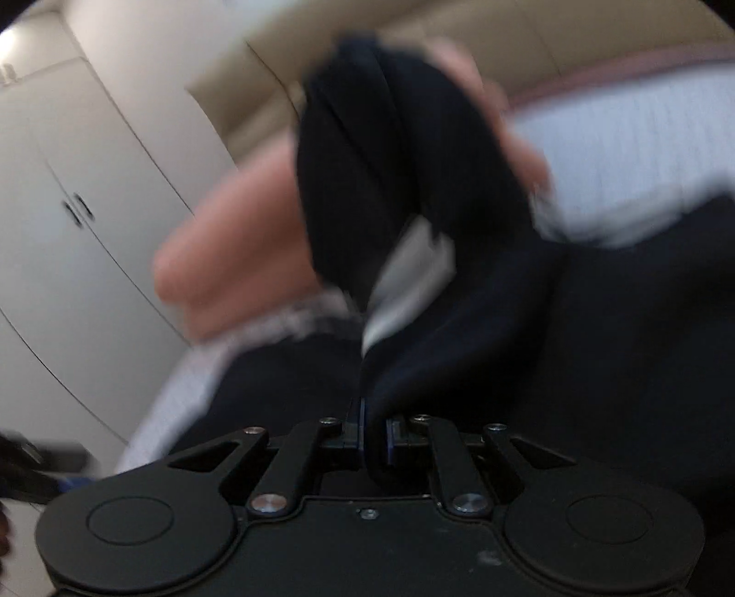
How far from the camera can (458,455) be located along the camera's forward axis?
75 mm

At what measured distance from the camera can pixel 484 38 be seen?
2.029ft

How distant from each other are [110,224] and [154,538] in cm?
137.1

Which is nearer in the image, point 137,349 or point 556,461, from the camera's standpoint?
point 556,461

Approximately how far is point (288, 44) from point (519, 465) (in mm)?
973

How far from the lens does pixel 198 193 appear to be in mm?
1282

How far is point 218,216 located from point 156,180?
3.655 feet

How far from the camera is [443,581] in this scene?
0.128ft

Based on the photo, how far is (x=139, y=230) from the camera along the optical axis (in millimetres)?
1066

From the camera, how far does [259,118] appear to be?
77.9 centimetres

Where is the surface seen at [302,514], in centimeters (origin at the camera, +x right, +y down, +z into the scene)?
(-1.3, 3.5, 5.4)

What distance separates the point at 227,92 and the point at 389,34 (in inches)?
18.27

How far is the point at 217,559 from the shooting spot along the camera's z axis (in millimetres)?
41

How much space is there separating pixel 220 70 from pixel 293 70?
0.23 m

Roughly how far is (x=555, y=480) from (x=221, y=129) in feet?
3.48

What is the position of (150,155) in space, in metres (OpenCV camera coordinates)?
(-0.986, -0.731, 1.149)

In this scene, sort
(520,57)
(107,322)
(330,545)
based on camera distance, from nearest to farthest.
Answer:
(330,545) < (520,57) < (107,322)

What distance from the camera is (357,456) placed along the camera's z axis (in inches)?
3.58

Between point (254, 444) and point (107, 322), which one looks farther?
point (107, 322)

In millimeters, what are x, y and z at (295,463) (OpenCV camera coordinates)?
(-18, 32, 71)

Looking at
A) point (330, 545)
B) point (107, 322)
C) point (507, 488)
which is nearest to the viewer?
point (330, 545)

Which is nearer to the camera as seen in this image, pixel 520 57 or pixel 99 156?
pixel 520 57

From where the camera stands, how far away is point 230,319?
0.55 m
